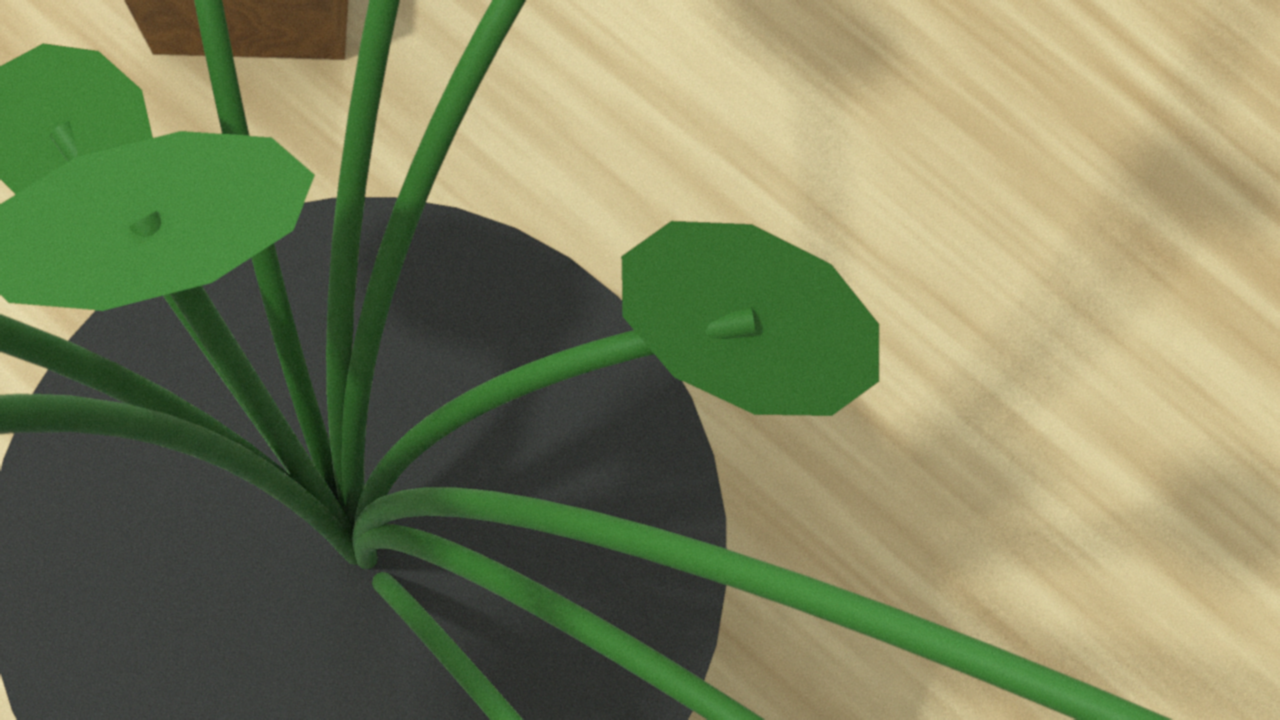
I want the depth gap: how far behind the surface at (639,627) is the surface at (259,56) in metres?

0.157 m

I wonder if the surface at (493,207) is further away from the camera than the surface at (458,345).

Yes

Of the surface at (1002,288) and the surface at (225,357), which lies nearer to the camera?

The surface at (225,357)

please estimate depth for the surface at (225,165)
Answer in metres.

0.308 m

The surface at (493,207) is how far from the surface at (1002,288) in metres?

0.125 m

